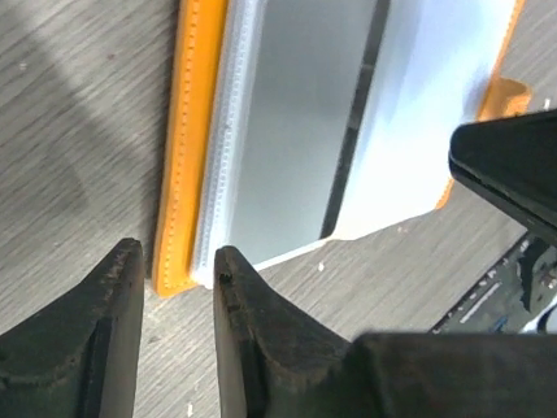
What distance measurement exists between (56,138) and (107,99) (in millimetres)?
16

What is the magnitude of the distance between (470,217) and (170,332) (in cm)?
18.5

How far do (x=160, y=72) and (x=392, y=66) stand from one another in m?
0.085

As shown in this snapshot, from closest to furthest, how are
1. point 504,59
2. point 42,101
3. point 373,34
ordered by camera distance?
point 42,101
point 373,34
point 504,59

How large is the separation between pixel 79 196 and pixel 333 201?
94mm

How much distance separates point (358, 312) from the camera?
28.3 centimetres

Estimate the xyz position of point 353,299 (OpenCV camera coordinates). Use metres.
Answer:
(0.033, 0.042, 0.272)

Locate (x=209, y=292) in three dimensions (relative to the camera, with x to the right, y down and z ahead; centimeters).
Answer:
(-2.5, 3.0, 19.9)

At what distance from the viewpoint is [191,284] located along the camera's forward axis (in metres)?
0.182

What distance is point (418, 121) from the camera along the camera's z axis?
0.220 meters

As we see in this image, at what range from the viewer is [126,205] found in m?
0.156

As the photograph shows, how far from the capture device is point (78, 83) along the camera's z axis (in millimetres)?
128

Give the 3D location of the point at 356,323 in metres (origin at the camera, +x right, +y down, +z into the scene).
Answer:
(0.036, 0.056, 0.286)

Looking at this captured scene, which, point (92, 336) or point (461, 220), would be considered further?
point (461, 220)

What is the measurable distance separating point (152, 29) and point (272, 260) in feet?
0.298

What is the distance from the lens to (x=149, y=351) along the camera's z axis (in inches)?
7.57

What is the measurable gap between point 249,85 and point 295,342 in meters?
0.089

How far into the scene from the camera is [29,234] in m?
0.138

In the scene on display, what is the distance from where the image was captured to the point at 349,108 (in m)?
0.187

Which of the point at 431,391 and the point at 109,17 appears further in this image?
the point at 109,17

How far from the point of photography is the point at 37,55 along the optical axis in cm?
11.8

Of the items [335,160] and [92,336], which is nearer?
[92,336]

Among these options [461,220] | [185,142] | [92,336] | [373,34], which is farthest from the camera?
[461,220]
